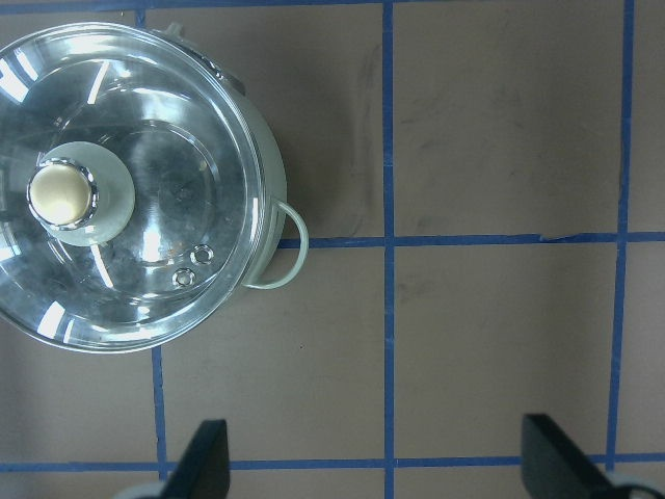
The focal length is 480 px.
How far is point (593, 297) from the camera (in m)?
0.49
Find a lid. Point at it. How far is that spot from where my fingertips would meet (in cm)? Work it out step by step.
Where the fingertips would meet: at (371, 427), depth ≈ 16.0 cm
Lid: at (132, 198), depth ≈ 32.9 cm
Forward = object depth - fingertip depth = 32.9 - 16.0 = 16.9 cm
Right of the fingertips ≈ -15.2 cm
Down from the fingertips ≈ -9.3 cm
Straight-line distance = √(forward² + right² + down²) = √(16.9² + (-15.2)² + (-9.3)²) = 24.6 cm
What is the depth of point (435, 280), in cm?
49.3
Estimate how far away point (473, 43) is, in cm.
46.9
